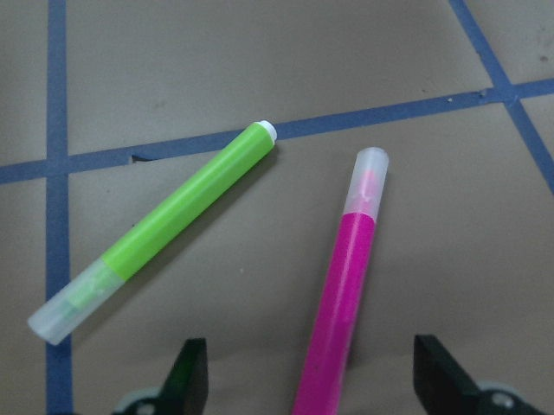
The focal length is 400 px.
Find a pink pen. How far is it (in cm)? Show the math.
Position in the image: (318, 393)
Edges: (326, 279), (362, 287)
Size in the image = √((362 - 326)² + (287 - 279)²) = 37 px
Physical size ≈ 1.5 cm
Distance = focal length · physical size / size in the image = 400 · 1.5 / 37 = 16.2 cm
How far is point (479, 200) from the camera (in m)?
0.196
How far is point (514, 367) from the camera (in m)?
0.166
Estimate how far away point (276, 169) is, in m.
0.201
